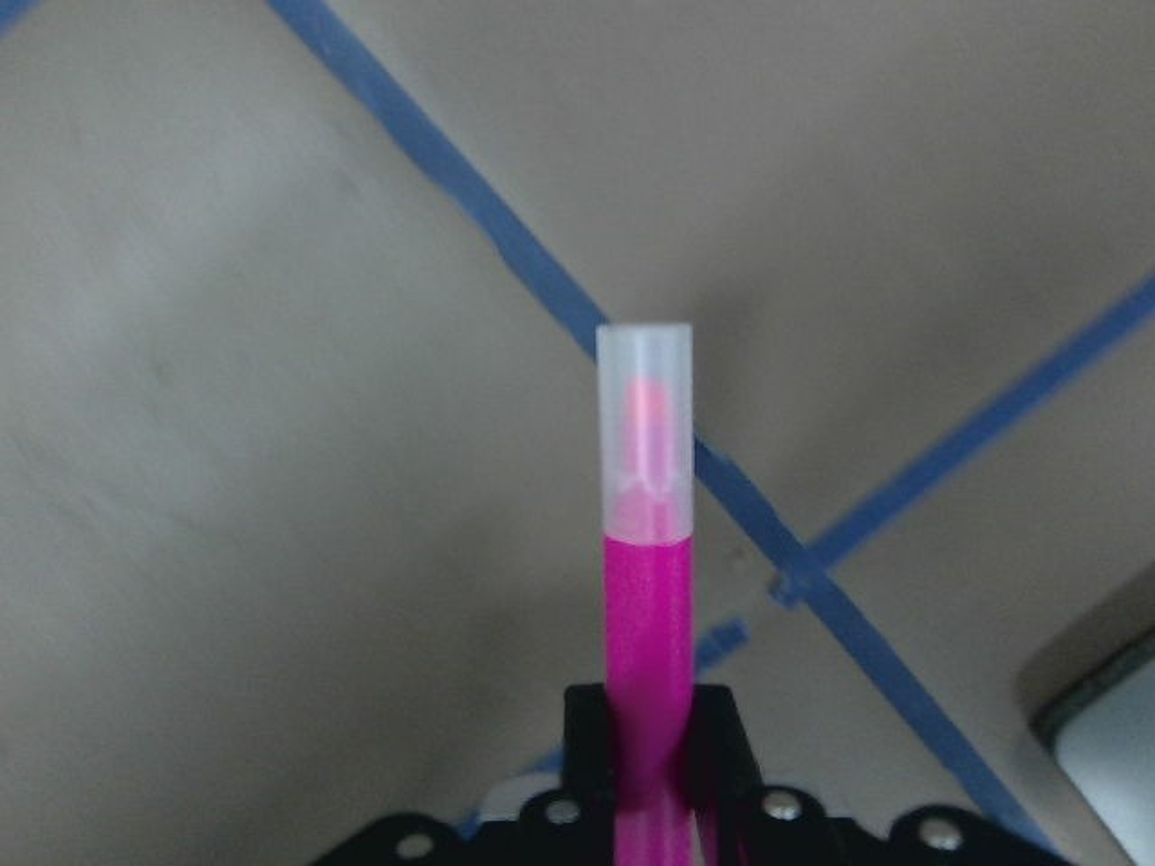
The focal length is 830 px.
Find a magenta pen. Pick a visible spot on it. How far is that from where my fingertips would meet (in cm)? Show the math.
Where the fingertips would meet: pixel (646, 735), depth ≈ 16.0 cm
Magenta pen: pixel (643, 359), depth ≈ 13.4 cm
Forward = object depth - fingertip depth = 13.4 - 16.0 = -2.6 cm
Right of the fingertips ≈ -0.2 cm
Down from the fingertips ≈ -7.0 cm
Total distance = √(forward² + right² + down²) = √((-2.6)² + (-0.2)² + (-7.0)²) = 7.5 cm
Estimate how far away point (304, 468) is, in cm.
19.8
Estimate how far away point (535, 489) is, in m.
0.202
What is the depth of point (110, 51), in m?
0.177
